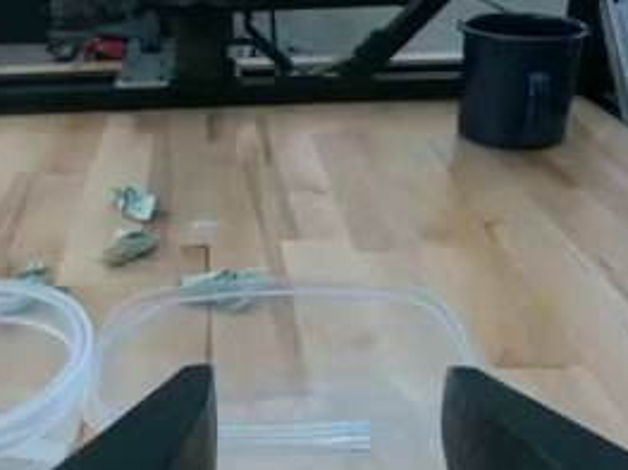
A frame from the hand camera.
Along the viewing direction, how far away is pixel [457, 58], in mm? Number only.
856
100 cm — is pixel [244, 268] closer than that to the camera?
yes
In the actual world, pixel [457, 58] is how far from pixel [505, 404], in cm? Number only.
80.3
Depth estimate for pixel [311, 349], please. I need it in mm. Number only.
418
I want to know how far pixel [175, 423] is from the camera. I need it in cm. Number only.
8.4
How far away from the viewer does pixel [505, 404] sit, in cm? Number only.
9.2
